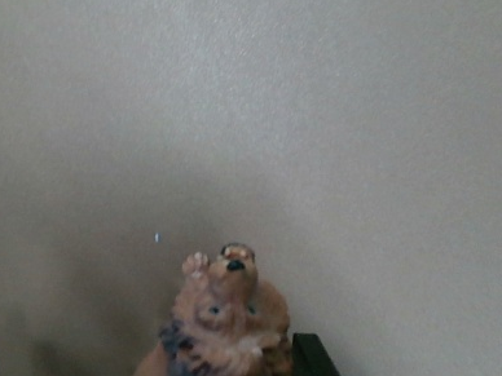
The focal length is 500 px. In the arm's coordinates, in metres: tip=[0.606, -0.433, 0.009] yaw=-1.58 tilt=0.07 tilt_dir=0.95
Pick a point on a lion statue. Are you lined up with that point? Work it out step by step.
Lion statue: pixel (218, 363)
Where the gripper would land: (145, 344)
Offset right in the image ~ 0.024 m
Offset up in the image ~ 0.008 m, after correcting for the viewing angle (in raw pixels, the point is below the landing spot)
Image right, in the arm's axes = (cos(yaw), sin(yaw)) = (cos(-1.58), sin(-1.58)) = (-0.009, -1.000)
Image up, in the arm's axes = (-sin(yaw), cos(yaw)) = (1.000, -0.009)
Move = offset right * image right + offset up * image up = 0.024 * (-0.009, -1.000) + 0.008 * (1.000, -0.009) = (0.008, -0.024) m
Goal = tip + move = (0.606, -0.433) + (0.008, -0.024) = (0.614, -0.457) m
Length of the move = sqrt(0.008**2 + (-0.024)**2) = 0.025 m
Lined up (within 0.02 m)? 0.025 >= 0.02, so no
